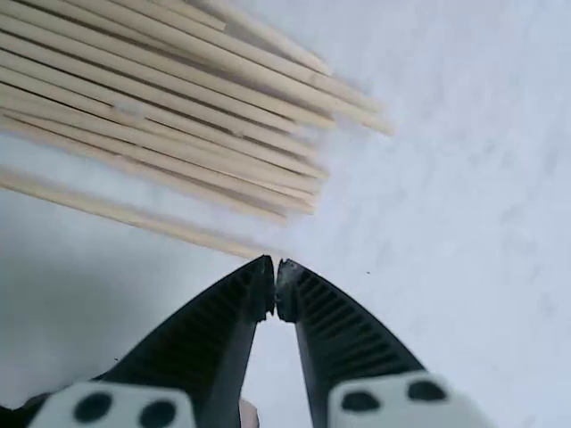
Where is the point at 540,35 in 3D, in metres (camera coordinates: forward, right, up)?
(0.168, 0.108, 0.072)

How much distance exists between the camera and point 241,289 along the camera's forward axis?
0.117 metres

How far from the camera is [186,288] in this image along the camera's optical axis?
7.78 inches

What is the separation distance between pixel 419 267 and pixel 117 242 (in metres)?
0.145

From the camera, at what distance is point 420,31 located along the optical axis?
16.6cm

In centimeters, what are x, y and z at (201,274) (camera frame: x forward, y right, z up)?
(19.6, -3.8, -3.2)

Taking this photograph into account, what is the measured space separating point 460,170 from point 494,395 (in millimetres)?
135

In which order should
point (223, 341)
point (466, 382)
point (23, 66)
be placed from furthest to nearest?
1. point (466, 382)
2. point (23, 66)
3. point (223, 341)

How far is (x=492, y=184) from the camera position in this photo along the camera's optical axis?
0.188 metres

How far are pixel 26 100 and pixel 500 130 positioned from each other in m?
0.200

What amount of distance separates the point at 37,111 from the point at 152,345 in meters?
0.121

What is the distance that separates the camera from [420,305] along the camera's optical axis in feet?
0.679

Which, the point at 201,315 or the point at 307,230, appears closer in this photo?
the point at 201,315

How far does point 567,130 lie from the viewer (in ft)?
0.596

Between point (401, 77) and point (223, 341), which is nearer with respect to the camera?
point (223, 341)

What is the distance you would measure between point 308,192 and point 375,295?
0.213ft

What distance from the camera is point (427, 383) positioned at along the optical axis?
7.9cm

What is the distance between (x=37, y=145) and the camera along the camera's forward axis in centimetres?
17.2

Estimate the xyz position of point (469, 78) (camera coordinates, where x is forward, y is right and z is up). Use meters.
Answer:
(0.173, 0.080, 0.055)

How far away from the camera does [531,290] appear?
0.679ft

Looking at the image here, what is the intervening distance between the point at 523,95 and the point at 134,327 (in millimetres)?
210

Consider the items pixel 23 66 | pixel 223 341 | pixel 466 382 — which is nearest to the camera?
pixel 223 341

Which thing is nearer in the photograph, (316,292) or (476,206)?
(316,292)
